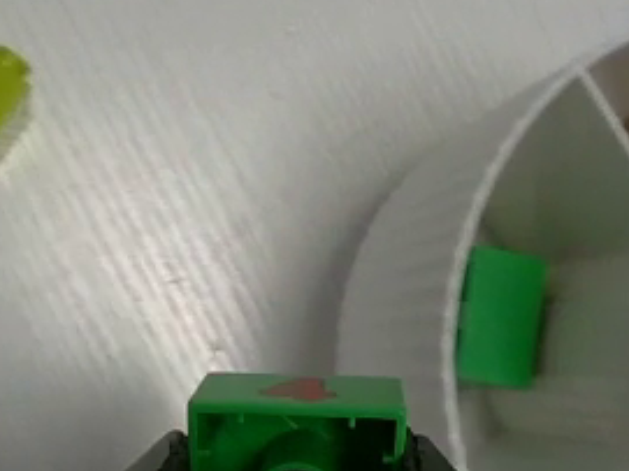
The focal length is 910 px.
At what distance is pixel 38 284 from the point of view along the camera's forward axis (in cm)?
23.9

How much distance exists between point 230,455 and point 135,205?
12.8 cm

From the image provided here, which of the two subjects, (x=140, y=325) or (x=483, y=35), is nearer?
(x=140, y=325)

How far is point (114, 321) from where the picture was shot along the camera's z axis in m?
0.24

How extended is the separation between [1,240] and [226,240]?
59 mm

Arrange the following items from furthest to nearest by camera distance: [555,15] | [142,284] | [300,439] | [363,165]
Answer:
1. [555,15]
2. [363,165]
3. [142,284]
4. [300,439]

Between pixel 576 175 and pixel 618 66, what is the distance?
0.084ft

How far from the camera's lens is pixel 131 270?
24.6cm

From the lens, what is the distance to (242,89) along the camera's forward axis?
26.2 cm

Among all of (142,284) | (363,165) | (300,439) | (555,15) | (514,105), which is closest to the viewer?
(300,439)

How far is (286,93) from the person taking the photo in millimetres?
266

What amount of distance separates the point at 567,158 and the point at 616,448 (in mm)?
64

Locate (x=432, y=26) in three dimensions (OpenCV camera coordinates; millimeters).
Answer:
(36, -62, 282)

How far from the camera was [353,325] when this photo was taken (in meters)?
0.22

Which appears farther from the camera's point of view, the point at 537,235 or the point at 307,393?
the point at 537,235

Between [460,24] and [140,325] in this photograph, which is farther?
[460,24]

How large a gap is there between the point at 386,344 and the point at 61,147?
4.17 inches

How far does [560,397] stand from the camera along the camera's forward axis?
0.20 m

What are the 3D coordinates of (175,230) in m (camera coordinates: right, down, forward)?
(-0.038, -0.001, 0.251)

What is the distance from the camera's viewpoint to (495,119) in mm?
202

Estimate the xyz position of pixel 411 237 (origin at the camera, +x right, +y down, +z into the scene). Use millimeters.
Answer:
(21, 1, 199)

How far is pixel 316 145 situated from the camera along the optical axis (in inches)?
10.49

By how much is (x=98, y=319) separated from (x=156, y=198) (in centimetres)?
3.6
